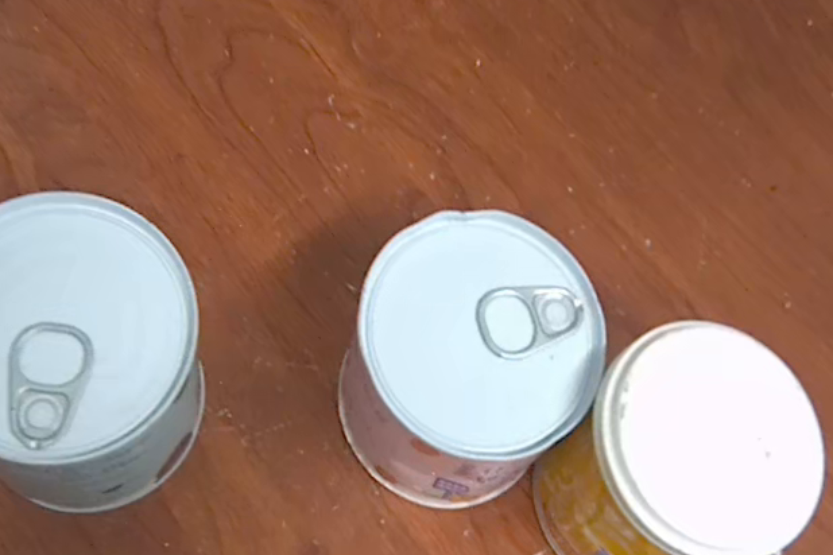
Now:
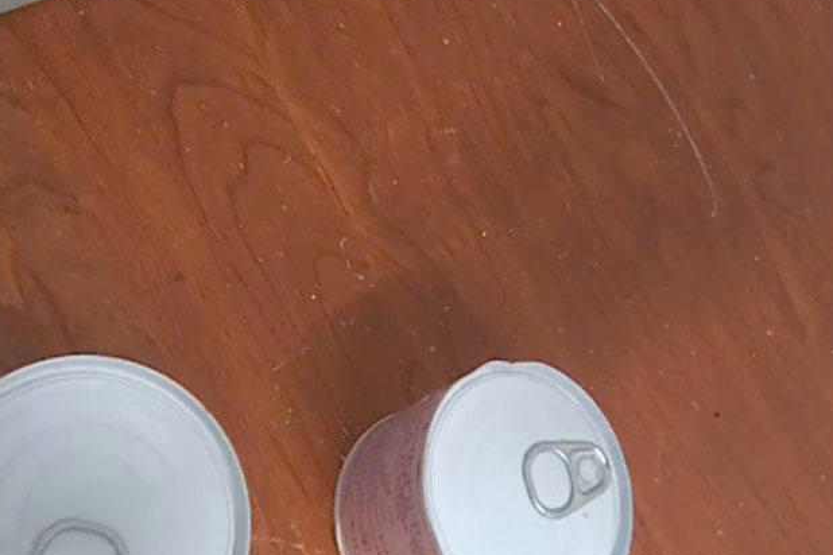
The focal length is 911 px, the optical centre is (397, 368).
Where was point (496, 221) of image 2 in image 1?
[490, 49]
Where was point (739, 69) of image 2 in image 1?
out of view
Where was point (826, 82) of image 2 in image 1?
out of view
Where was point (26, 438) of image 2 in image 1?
out of view
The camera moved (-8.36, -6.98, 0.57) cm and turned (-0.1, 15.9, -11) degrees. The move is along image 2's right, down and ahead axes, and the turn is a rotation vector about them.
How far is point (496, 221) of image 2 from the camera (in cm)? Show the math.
Match in image 1: (490, 49)
Lens distortion: small, but non-square pixels can throw off triangulation
Depth by eye ~ 37.3 cm
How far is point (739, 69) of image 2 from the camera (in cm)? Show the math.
Match in image 1: out of view, so can't triangulate
Depth by eye ~ 47.8 cm
